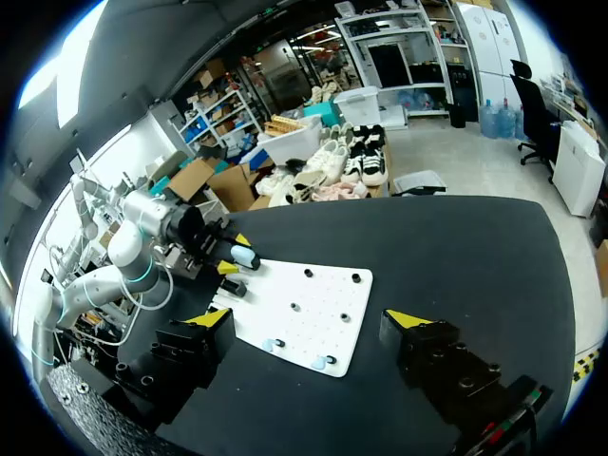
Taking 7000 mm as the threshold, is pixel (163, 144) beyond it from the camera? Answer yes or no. no
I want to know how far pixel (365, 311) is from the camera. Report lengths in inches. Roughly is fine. 10 in
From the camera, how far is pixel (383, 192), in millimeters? 868 mm
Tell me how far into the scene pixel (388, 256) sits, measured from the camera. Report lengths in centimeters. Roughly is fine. 30 cm
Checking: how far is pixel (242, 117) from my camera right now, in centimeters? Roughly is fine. 310 cm
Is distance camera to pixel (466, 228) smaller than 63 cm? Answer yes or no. yes
